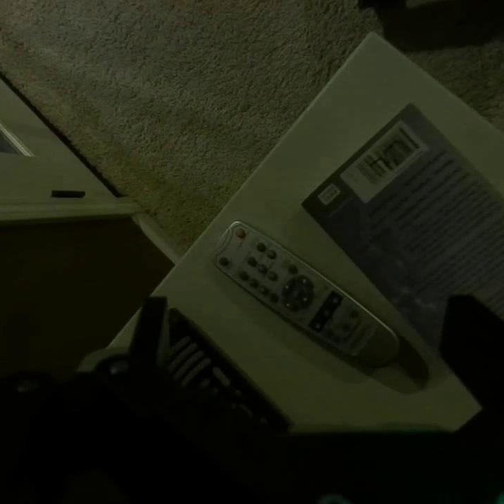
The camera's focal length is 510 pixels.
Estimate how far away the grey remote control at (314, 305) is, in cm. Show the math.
True size: about 16.1 cm
Endpoints: (221, 237), (390, 361)
Apparent size = sqrt((390 - 221)^2 + (361 - 237)^2) = 210 px
Distance from the camera = focal length * true size / apparent size = 510 * 16.1 / 210 = 39.1 cm
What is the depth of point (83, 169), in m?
1.259
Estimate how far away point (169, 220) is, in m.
1.257
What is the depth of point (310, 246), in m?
0.409
